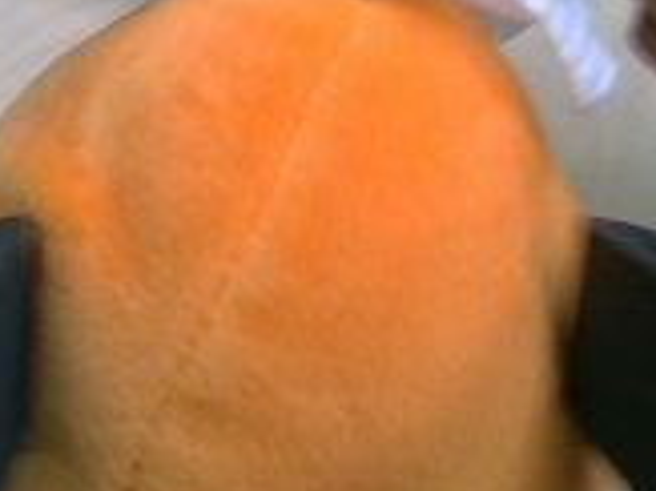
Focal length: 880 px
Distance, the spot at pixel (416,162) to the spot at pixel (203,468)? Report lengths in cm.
3.8cm.
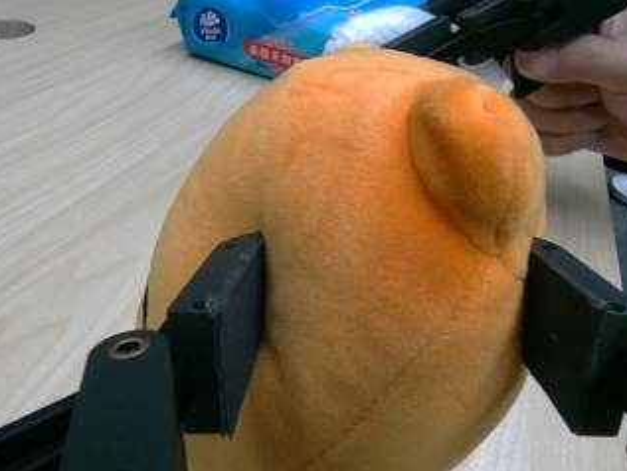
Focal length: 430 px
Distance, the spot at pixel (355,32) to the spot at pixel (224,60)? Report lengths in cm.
23.5cm.
